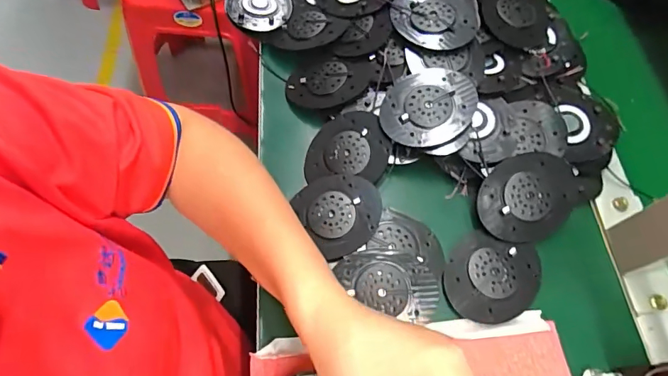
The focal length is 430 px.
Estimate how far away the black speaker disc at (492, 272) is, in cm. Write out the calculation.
Edges: (442, 277), (542, 277)
Actual span ~ 8.1 cm
Apparent span = 542 - 442 = 100 px
Depth = focal length * actual span / apparent span = 430 * 8.1 / 100 = 34.8 cm
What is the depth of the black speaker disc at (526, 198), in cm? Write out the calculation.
Edges: (475, 198), (577, 198)
Actual span ~ 8.7 cm
Apparent span = 577 - 475 = 102 px
Depth = focal length * actual span / apparent span = 430 * 8.7 / 102 = 36.7 cm
